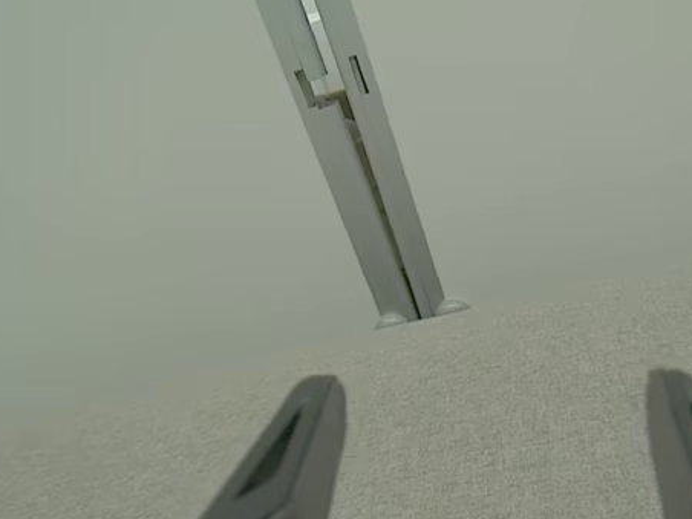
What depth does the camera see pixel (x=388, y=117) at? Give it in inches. about 29.5 in
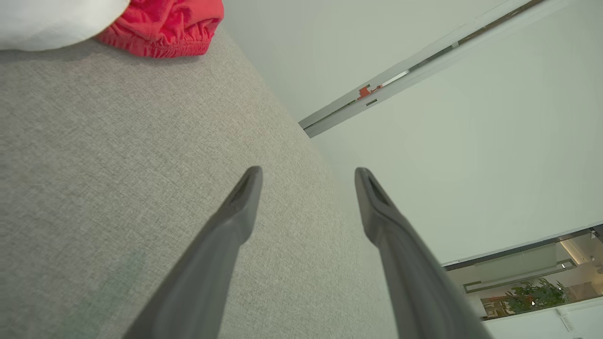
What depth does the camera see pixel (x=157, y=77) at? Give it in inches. about 8.0 in
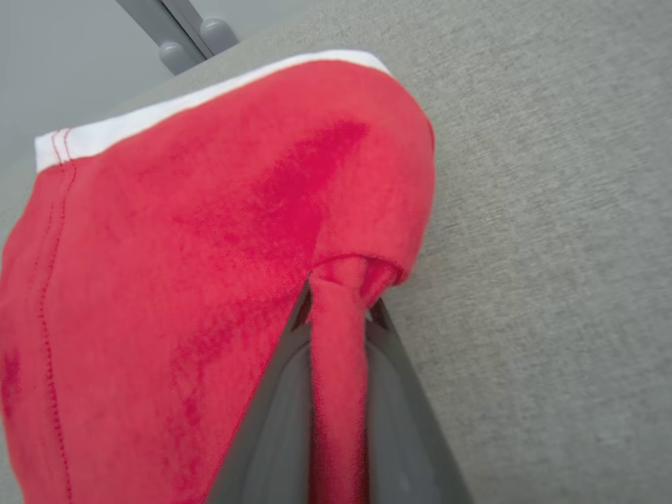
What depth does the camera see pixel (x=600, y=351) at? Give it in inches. about 4.0 in
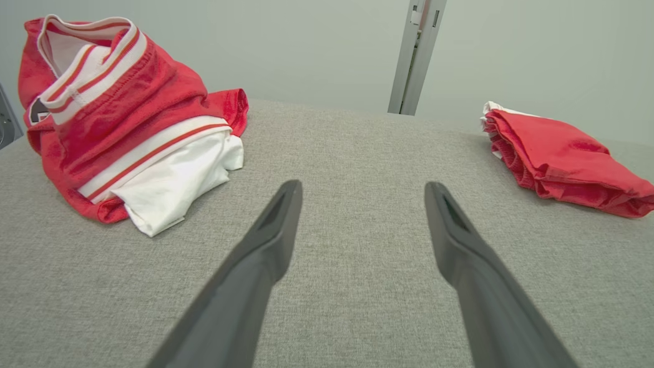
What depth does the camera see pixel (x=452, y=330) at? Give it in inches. about 7.6 in
